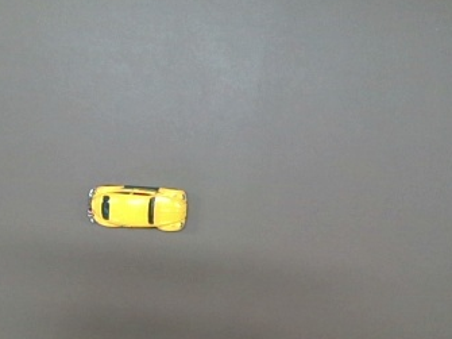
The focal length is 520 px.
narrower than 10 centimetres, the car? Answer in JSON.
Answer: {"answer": true}
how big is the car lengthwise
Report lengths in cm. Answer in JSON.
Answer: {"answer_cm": 10.7}
